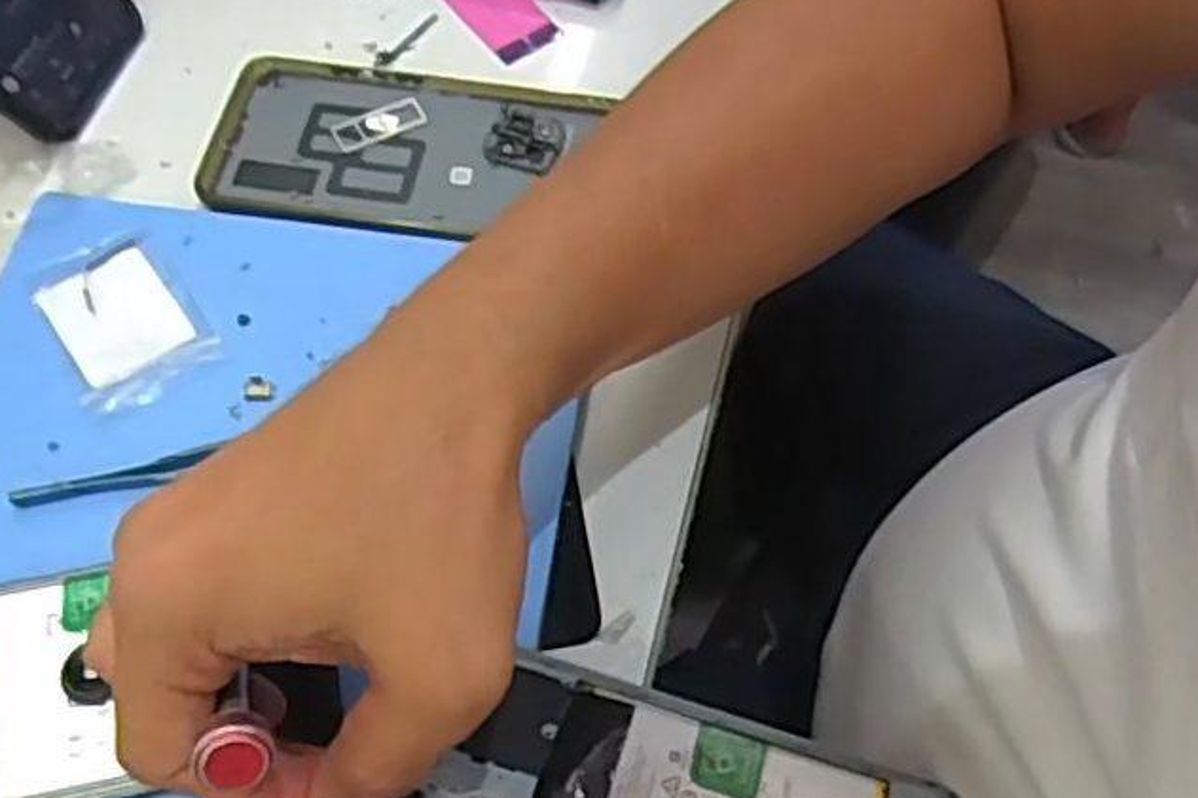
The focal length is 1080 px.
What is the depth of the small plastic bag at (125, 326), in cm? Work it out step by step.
Edge pixels: (59, 273), (153, 402)
True size ~ 5.8 cm
Size in pixels = sqrt((153 - 59)**2 + (402 - 273)**2) = 160 px
Distance = focal length * true size / size in pixels = 1080 * 5.8 / 160 = 39.1 cm
